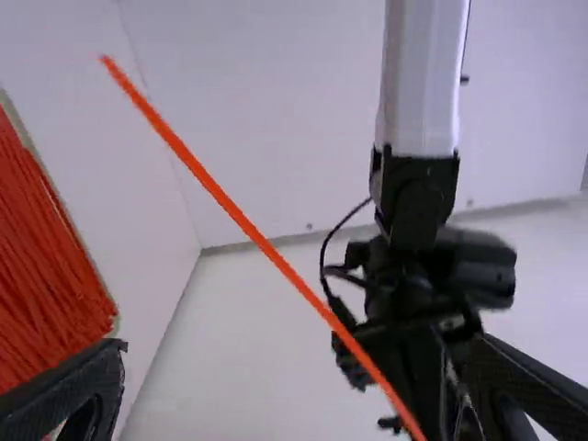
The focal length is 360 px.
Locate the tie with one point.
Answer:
[240, 220]

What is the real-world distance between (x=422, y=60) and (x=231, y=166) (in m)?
0.657

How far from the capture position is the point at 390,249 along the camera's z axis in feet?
1.013

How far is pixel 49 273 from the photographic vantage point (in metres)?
0.428

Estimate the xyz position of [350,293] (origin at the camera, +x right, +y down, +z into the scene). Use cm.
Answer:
(11.8, 14.7, 77.3)

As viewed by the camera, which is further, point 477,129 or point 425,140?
point 477,129

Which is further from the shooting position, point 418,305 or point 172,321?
point 172,321

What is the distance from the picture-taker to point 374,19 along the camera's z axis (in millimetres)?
704

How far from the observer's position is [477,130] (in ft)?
2.669

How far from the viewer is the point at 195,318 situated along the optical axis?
0.779 metres

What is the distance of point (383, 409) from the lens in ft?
1.795

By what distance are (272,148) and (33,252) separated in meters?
0.537

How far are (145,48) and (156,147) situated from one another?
201 mm

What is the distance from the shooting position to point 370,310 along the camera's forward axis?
288mm

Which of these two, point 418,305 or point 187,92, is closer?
point 418,305

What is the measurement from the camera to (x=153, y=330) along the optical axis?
0.679 metres

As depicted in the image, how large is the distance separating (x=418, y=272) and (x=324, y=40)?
60.0 cm

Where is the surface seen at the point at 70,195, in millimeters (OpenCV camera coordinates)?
(-315, -41, 500)
